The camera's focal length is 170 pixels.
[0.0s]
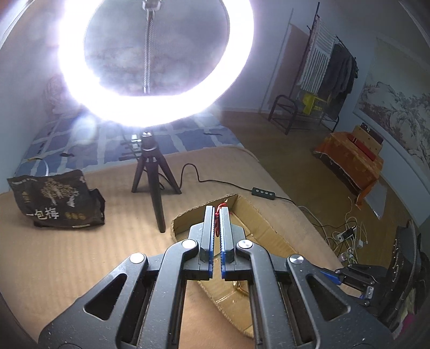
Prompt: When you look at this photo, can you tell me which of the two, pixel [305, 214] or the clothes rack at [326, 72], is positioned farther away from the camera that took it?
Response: clothes rack at [326, 72]

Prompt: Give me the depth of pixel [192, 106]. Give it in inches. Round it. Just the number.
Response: 9

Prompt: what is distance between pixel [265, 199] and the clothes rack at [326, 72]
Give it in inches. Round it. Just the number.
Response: 82

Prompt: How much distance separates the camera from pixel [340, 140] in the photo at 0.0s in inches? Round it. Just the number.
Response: 48

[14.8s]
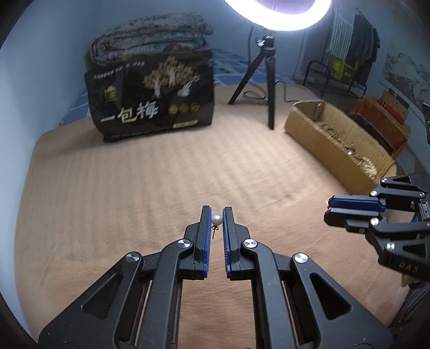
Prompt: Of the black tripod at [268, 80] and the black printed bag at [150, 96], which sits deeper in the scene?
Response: black tripod

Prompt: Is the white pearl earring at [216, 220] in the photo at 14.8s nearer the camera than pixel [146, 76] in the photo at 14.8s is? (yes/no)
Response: yes

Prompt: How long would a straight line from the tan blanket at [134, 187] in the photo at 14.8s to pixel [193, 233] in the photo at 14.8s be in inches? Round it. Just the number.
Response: 6

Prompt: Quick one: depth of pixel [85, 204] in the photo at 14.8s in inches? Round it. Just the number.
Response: 7

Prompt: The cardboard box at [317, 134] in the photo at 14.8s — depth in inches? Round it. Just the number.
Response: 10

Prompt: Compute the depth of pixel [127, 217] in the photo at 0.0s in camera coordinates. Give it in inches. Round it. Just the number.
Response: 12

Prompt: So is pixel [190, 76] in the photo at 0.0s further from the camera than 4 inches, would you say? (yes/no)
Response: yes

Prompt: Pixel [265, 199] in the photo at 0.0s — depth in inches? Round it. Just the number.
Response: 17

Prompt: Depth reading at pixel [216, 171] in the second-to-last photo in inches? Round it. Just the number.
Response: 19

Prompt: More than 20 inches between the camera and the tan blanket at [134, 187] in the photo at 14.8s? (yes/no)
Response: no

